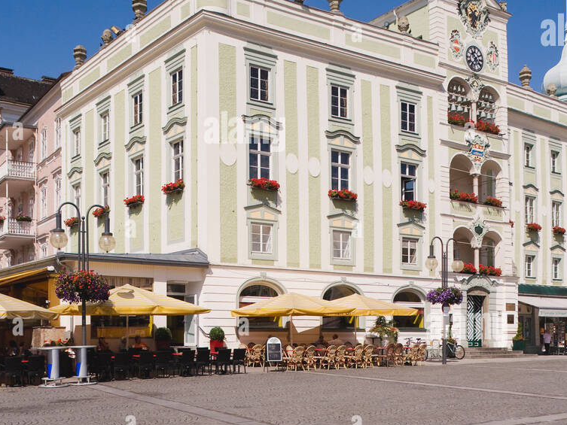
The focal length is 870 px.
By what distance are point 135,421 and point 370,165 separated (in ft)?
83.4

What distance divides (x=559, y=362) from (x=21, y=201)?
107 feet

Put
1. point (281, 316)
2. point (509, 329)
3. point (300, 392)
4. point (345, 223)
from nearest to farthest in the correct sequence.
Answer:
point (300, 392), point (281, 316), point (345, 223), point (509, 329)

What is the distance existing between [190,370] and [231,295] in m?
6.88

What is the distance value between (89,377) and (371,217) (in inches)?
689

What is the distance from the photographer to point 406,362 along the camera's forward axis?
32550 millimetres

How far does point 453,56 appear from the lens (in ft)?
140

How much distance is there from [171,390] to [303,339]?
14232 millimetres

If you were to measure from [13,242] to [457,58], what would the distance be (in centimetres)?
2671

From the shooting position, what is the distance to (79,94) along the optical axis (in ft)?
144

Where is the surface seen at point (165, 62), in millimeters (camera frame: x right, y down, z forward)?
(-4968, -6328, 36126)

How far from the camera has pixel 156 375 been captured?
85.4 feet

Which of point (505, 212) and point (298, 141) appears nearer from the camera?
point (298, 141)

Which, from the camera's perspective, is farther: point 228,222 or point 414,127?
point 414,127

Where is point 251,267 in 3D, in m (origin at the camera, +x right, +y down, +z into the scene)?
(-1.23, 2.13, 33.92)

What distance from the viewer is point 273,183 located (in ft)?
113

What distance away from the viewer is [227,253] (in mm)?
33221

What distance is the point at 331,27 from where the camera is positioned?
124ft

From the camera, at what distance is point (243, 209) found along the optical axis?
33.9 metres

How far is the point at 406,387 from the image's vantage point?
22008mm

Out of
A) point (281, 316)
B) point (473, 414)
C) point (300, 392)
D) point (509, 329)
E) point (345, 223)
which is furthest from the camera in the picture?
point (509, 329)

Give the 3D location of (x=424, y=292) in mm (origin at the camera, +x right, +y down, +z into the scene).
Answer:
(6380, 3642, 40071)

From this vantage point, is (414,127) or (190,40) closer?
(190,40)
